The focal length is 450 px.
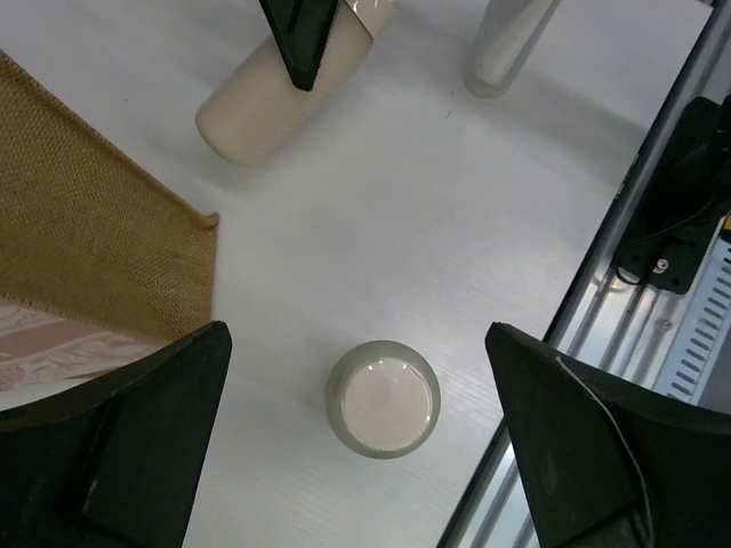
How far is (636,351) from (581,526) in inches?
14.39

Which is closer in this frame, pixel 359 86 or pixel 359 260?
pixel 359 260

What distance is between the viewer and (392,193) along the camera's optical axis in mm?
419

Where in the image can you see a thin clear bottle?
(504,46)

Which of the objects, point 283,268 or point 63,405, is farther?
point 283,268

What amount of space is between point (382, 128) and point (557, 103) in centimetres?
18.1

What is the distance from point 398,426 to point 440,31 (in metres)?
0.409

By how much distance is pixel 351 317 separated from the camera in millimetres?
393

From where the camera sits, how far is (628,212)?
1.380 feet

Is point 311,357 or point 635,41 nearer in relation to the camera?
point 311,357

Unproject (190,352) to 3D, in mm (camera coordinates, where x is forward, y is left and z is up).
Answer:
(117, 47, -19)

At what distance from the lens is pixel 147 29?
1.473 ft

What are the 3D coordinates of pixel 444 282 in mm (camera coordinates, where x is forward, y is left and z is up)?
(402, -70, -4)

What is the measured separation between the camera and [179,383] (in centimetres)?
11.0

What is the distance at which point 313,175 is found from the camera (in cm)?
42.0

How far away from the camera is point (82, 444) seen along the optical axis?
73 mm

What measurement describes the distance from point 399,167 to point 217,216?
0.174m

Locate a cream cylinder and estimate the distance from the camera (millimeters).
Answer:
[383, 400], 228 millimeters

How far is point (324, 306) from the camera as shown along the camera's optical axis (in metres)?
0.394
